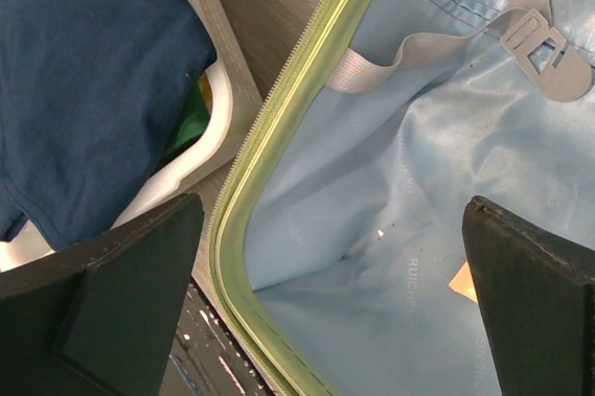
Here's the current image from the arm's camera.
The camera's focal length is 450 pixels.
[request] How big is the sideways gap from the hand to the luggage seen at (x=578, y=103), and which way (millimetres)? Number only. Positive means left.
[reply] -147
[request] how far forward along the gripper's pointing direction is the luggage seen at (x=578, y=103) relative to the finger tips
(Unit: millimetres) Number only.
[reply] 110
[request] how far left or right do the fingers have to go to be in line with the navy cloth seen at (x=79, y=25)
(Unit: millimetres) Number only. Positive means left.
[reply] 161
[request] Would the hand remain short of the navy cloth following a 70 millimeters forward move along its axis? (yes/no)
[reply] yes
